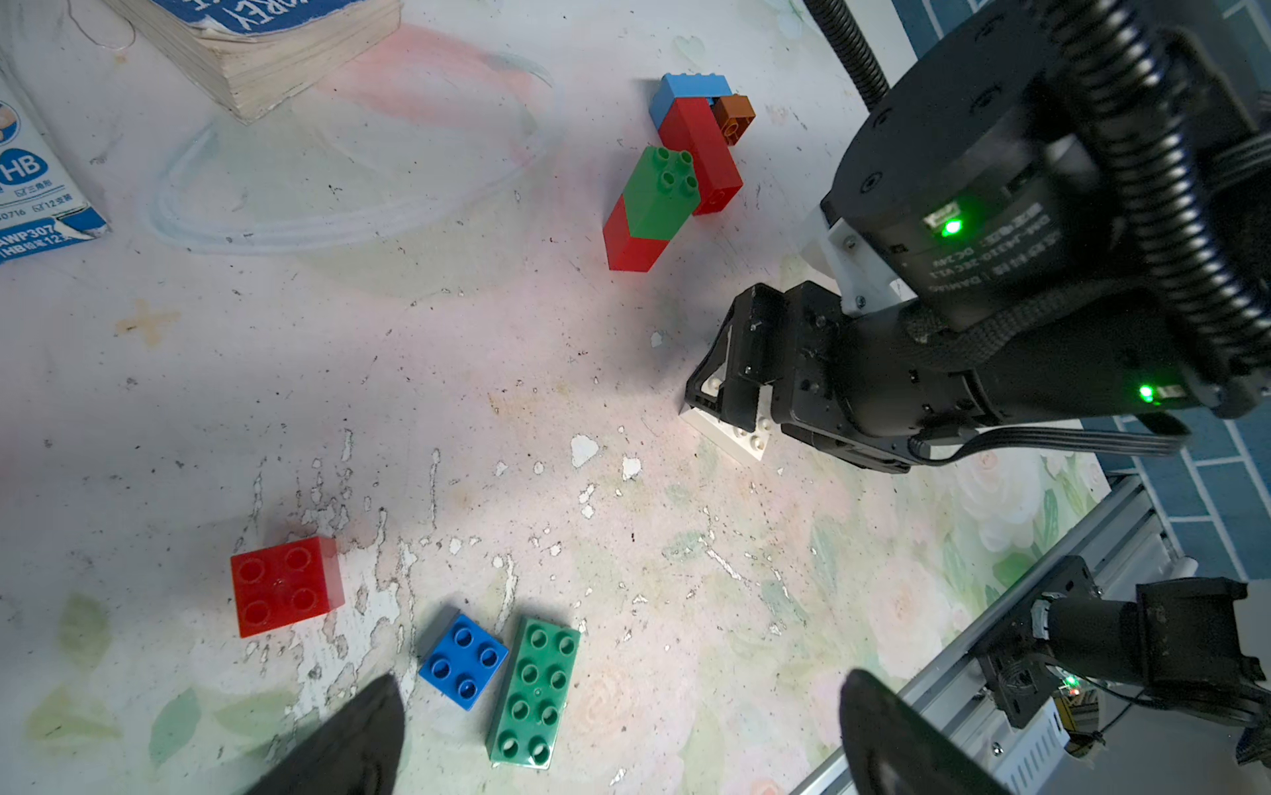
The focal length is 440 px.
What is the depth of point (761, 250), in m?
0.393
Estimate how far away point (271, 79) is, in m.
0.250
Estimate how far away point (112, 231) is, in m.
0.223
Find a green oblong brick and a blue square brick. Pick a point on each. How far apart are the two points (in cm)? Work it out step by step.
Green oblong brick: pixel (659, 194), depth ~ 26.8 cm
Blue square brick: pixel (465, 658), depth ~ 22.4 cm
Offset across the image ~ 25.9 cm
Depth offset = 26.8 - 22.4 = 4.4 cm
Total distance = sqrt(offset across the image**2 + depth offset**2) = sqrt(25.9**2 + 4.4**2) = 26.3 cm
